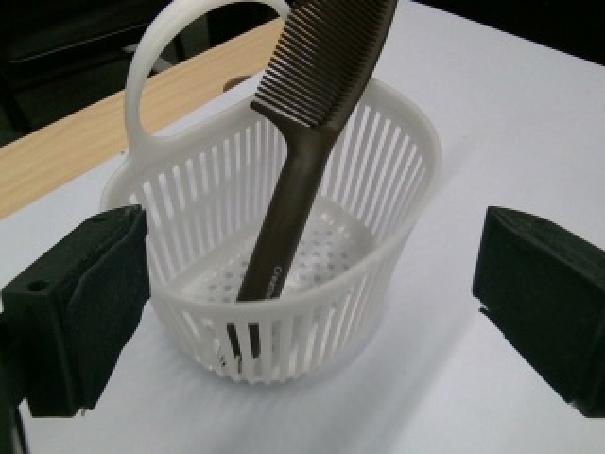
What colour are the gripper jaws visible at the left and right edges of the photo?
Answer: The gripper jaws are black.
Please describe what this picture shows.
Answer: A dark brown comb stands handle-down in a white slatted plastic basket on a white surface, with the black jaws of a gripper on either side.
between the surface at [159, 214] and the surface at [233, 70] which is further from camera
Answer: The surface at [233, 70], it's more distant.
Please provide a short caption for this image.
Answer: Comb in a white slatted basket
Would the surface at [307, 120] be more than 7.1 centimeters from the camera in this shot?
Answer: yes
